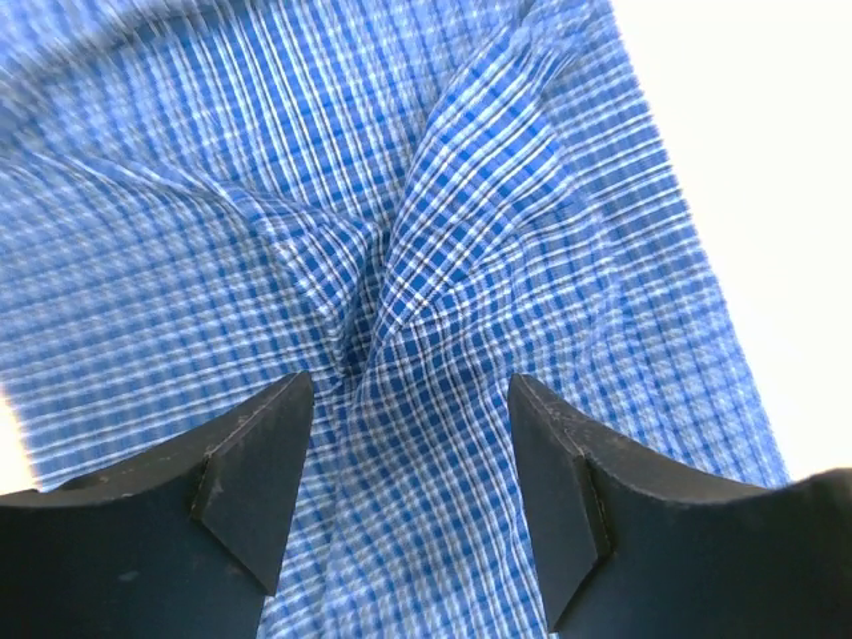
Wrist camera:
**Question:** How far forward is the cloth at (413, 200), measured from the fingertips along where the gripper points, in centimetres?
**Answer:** 6.5 centimetres

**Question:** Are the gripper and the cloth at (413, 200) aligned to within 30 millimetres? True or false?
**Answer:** true

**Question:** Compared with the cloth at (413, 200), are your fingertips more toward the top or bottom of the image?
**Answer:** bottom

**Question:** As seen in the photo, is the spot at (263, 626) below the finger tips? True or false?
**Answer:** true

